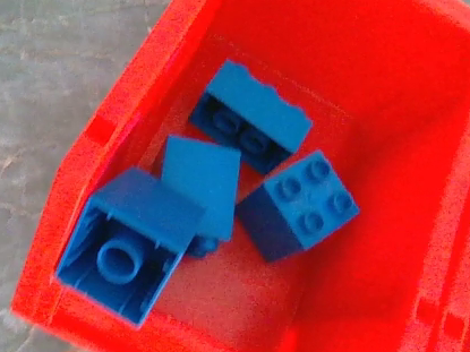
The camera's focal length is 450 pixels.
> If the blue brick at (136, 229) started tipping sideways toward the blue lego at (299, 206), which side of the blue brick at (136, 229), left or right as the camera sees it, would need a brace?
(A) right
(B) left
(A)
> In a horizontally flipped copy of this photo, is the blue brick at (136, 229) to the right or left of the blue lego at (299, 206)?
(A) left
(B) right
(B)
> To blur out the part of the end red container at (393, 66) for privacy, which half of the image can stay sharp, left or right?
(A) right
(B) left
(B)
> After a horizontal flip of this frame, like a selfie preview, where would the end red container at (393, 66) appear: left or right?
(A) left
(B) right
(A)
